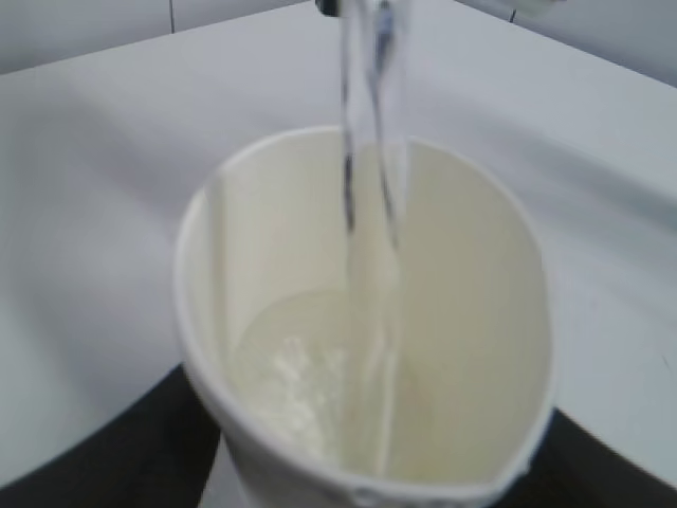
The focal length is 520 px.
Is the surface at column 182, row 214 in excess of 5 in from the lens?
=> Yes
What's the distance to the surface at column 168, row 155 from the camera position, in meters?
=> From the lens, the surface at column 168, row 155 is about 0.350 m away.
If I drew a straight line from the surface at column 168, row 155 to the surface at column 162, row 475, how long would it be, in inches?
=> A straight line from the surface at column 168, row 155 to the surface at column 162, row 475 would be 11.6 in long.
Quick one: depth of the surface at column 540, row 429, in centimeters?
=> Along the camera's viewing axis, the surface at column 540, row 429 is 8.6 cm out.
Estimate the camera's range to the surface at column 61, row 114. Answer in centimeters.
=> Seen from the camera, the surface at column 61, row 114 lies at a depth of 36.7 cm.
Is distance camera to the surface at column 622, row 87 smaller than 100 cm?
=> Yes
